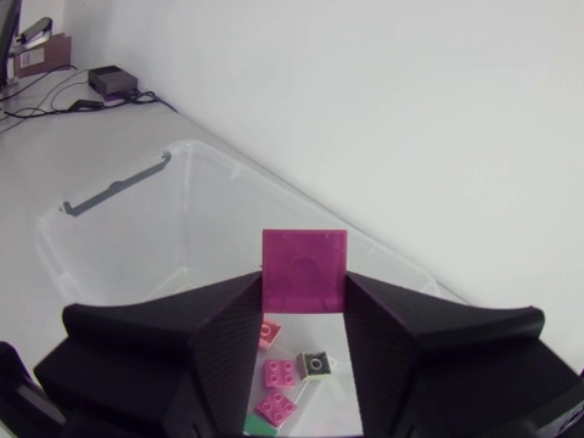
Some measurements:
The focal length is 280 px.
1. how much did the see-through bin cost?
i can't tell its price from a photo.
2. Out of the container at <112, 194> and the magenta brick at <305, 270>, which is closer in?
the magenta brick
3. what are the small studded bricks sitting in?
a clear plastic bin
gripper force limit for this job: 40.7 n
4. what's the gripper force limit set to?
40.7 n
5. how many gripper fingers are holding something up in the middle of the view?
two black fingers are holding it.
